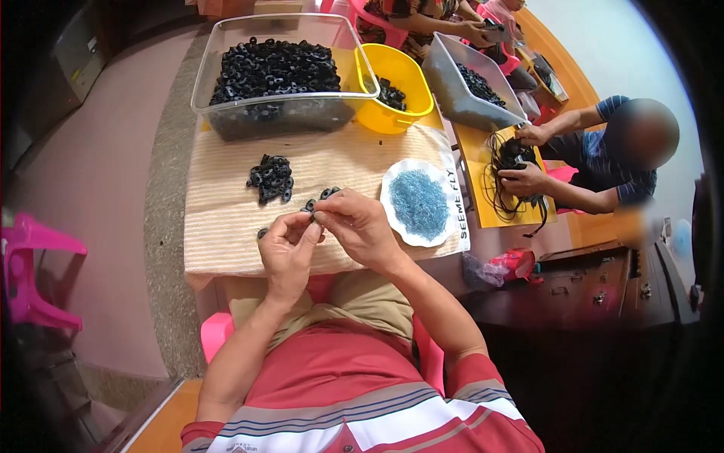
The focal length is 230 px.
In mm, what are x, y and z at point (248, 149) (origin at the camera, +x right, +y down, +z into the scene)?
(-206, -153, 388)

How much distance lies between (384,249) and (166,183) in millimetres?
990

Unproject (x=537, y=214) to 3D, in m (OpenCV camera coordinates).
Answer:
(0.684, -0.059, 0.681)

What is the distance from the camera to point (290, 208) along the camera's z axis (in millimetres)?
394

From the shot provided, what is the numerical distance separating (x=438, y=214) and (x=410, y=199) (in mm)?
68

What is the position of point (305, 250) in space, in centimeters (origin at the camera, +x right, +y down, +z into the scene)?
(-6.7, 2.6, 29.7)

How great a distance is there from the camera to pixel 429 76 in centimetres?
57.2

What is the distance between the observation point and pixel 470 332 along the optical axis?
1.045 ft

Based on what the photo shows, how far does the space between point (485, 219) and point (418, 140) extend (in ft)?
0.910

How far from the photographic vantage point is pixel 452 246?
49.4cm

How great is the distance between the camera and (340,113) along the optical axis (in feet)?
1.358

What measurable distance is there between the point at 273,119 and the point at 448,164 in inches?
16.56

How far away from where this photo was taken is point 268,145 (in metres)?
0.404

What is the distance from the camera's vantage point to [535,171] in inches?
19.72

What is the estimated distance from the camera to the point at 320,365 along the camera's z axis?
0.900ft

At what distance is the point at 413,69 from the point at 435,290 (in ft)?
1.627

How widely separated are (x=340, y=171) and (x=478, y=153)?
517 millimetres

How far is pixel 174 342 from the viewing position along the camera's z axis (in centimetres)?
62.1
